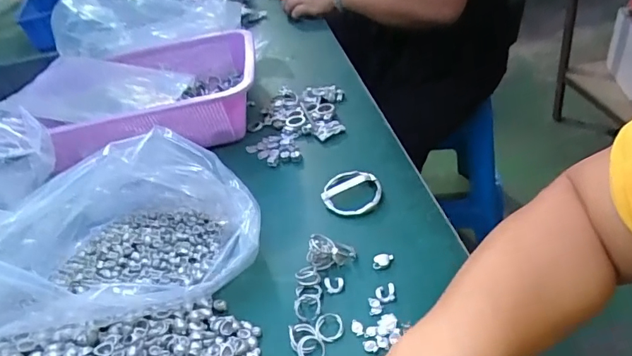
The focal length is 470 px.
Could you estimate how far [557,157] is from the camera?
142.5 centimetres

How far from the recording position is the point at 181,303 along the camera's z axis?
0.380 metres

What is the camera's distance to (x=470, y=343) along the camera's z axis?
0.247 meters

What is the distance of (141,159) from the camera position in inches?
17.07

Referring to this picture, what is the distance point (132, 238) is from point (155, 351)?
0.142m

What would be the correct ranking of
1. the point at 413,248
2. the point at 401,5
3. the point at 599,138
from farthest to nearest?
the point at 599,138 > the point at 401,5 > the point at 413,248

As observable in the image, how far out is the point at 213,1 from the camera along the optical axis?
29.18 inches

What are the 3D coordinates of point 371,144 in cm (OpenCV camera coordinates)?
(6.4, -3.8, 53.4)

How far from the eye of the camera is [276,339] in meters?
0.359

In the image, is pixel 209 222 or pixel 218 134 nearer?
pixel 209 222

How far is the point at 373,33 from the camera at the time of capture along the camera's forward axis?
0.816 m

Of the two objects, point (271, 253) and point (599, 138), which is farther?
point (599, 138)

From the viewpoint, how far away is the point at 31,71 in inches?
31.22

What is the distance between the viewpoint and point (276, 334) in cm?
36.3

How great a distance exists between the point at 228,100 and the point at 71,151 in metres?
0.192

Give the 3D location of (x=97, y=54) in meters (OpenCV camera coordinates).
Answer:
(-0.327, -0.184, 0.735)

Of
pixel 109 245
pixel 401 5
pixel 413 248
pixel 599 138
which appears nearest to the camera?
pixel 413 248

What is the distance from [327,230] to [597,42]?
1520 millimetres

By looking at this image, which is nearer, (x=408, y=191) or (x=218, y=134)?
(x=408, y=191)

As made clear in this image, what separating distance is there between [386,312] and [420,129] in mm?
590

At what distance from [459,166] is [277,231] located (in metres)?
1.167

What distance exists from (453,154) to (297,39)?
31.87 inches

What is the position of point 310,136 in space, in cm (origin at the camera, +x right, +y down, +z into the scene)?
(-0.6, -5.1, 57.5)
